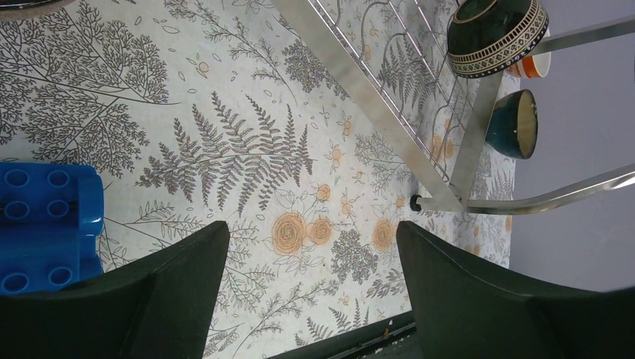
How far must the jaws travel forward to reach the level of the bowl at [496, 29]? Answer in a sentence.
Depth-wise, along the approach, the bowl at [496, 29] lies in front of the fingers by 27.0 centimeters.
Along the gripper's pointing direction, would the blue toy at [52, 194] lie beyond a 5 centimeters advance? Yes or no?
No
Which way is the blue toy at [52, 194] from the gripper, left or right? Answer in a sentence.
With the gripper as reference, the blue toy at [52, 194] sits to the left.
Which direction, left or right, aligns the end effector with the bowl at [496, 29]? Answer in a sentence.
From the hand's current position, the bowl at [496, 29] is to the right.
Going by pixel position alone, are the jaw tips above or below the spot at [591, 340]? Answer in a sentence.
The jaw tips appear above the spot at [591, 340] in the picture.
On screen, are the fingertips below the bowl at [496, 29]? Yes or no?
Yes.
